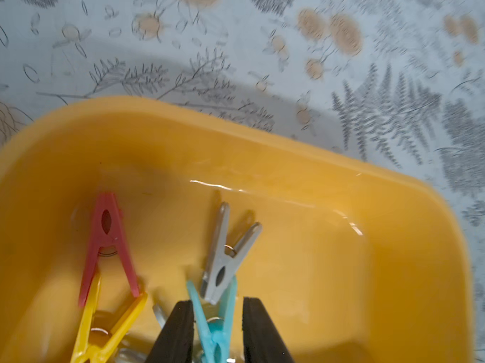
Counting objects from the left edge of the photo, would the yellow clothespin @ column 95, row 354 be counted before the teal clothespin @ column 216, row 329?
yes

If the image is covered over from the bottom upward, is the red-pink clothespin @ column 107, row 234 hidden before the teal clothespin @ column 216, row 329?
no

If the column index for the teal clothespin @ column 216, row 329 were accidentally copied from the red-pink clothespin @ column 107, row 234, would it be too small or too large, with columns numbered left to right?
too small

